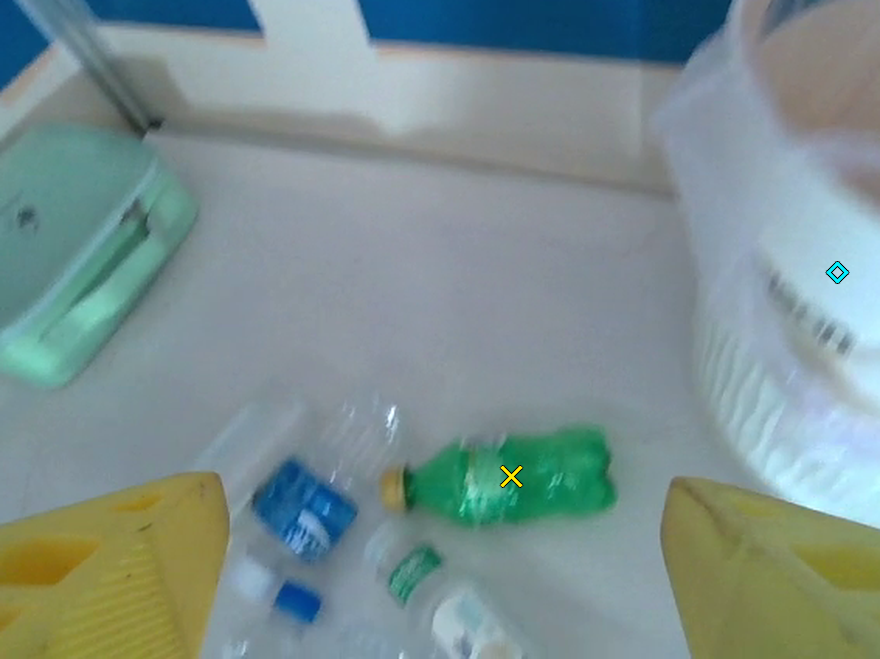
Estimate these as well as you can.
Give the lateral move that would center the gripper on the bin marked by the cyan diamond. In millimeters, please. right by 125 mm
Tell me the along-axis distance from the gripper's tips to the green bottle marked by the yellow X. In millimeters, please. ~232 mm
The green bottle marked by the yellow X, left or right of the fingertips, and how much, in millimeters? right by 44 mm
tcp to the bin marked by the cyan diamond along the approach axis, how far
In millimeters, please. ~106 mm
